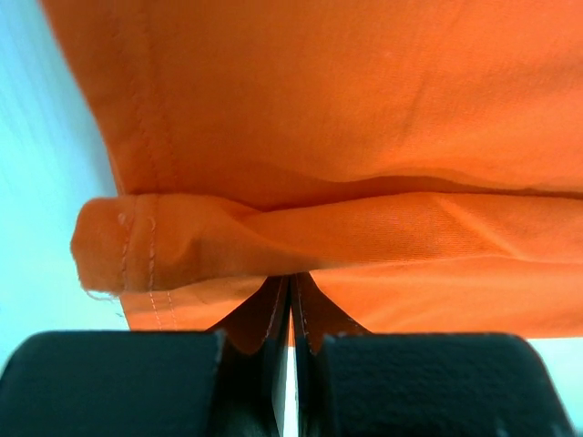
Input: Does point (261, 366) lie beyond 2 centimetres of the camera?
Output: Yes.
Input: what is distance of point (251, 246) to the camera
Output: 11.1 centimetres.
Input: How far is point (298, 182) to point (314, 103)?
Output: 2.7 centimetres.
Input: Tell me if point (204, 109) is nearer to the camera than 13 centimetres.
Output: Yes.
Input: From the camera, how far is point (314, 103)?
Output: 9.4 centimetres.
